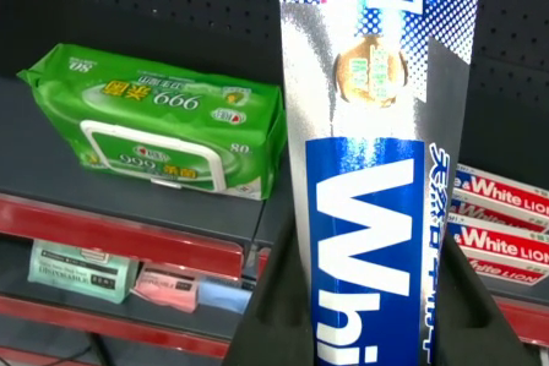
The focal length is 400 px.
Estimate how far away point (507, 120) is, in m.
0.532
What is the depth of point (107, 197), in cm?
38.8
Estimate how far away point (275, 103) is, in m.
0.338
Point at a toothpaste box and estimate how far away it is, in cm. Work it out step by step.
Pixel: (511, 252)
Endpoints: (495, 276), (506, 226)
Apparent size = sqrt((506 - 495)^2 + (276 - 226)^2) = 51 px
True size: about 5.0 cm
Depth = focal length * true size / apparent size = 400 * 5.0 / 51 = 39.2 cm
